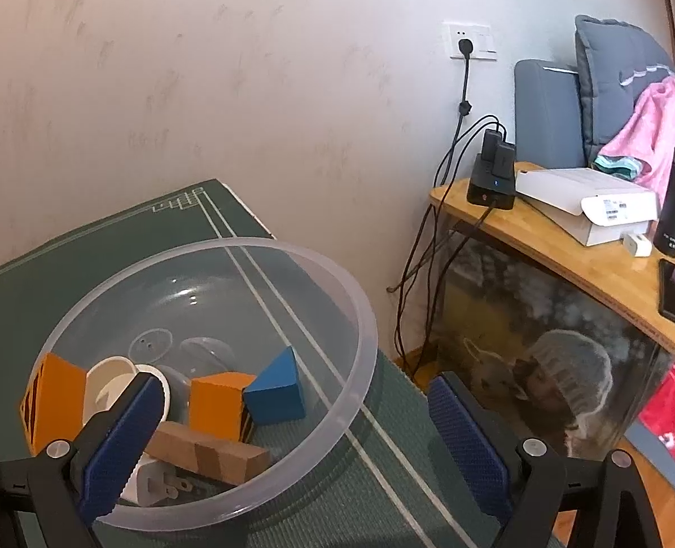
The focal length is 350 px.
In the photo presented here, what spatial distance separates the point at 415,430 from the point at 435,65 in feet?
2.340

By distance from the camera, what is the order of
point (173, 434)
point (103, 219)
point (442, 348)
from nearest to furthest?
point (173, 434) → point (103, 219) → point (442, 348)

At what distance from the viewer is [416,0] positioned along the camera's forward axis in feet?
1.753

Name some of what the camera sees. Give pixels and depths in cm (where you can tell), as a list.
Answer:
- clear round bowl (342,297)
- blue wedge block (276,387): 15.4 cm
- plain brown wooden bar (212,454): 12.7 cm

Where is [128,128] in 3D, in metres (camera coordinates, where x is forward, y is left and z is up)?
(0.437, 0.320, 0.232)

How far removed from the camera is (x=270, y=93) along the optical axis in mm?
516

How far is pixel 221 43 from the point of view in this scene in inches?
17.38

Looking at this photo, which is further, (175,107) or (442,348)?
(442,348)

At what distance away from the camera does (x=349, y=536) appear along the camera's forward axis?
119 mm

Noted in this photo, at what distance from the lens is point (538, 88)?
2.230 feet

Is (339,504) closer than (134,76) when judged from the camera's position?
Yes

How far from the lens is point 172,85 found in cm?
44.0

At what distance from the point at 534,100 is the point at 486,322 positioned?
0.575 m

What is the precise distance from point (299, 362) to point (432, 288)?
668 mm

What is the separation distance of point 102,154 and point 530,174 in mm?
742

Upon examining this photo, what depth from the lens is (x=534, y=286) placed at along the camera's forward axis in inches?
21.84

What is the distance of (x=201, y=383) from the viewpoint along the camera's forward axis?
0.158 m

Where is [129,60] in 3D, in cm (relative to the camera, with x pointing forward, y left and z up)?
(38.8, 30.8, 33.4)
